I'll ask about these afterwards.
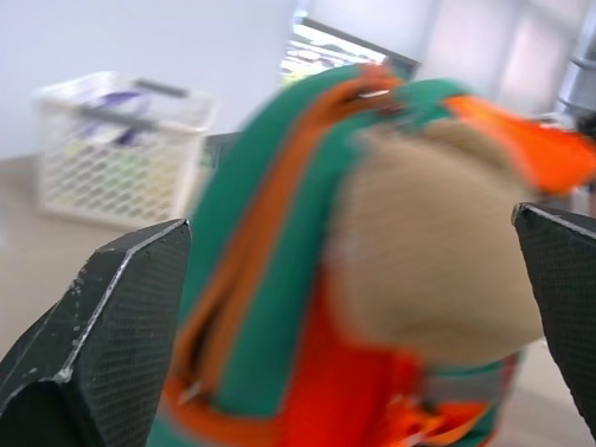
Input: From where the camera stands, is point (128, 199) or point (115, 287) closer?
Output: point (115, 287)
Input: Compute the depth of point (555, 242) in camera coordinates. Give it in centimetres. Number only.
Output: 8.5
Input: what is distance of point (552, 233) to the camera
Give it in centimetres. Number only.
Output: 8.6
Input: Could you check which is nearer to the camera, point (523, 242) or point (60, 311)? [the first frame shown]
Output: point (60, 311)
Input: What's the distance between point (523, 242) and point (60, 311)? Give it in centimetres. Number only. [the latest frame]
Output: 8.8
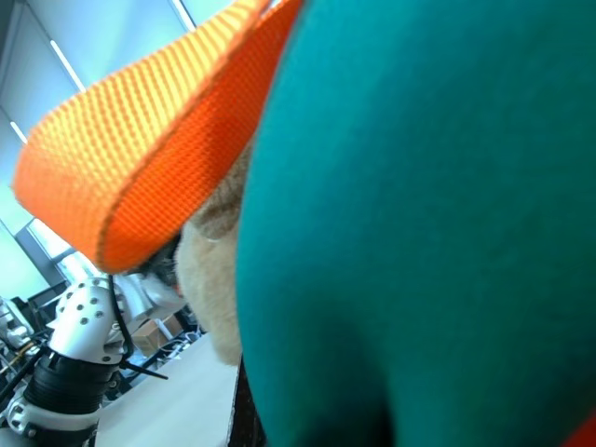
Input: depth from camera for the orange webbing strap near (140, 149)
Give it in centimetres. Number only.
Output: 6.9
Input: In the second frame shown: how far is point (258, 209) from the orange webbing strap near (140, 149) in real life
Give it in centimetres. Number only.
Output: 2.5
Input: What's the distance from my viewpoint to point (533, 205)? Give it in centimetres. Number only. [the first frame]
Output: 9.6
